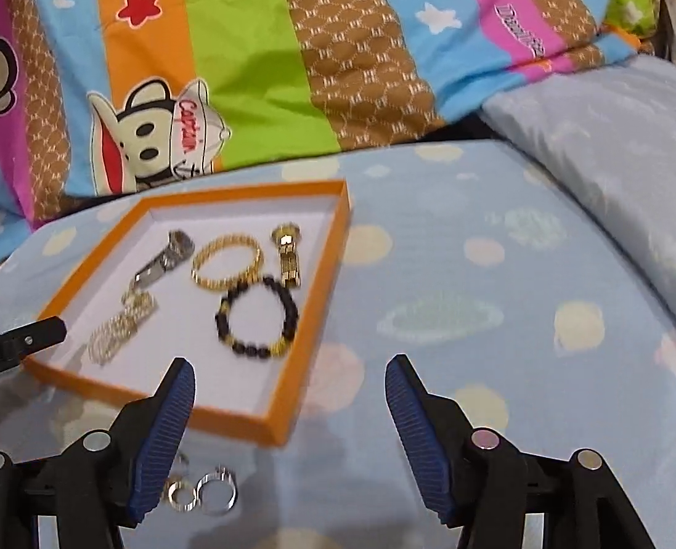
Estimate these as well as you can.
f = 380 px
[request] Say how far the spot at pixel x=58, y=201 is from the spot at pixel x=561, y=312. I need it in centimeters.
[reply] 64.8
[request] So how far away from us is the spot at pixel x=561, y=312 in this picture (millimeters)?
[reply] 202
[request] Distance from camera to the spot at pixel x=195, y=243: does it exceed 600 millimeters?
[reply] Nope.
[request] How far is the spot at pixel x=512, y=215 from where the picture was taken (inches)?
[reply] 10.9
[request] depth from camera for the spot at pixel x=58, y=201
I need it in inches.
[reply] 18.8
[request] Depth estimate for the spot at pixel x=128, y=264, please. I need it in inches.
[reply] 12.0
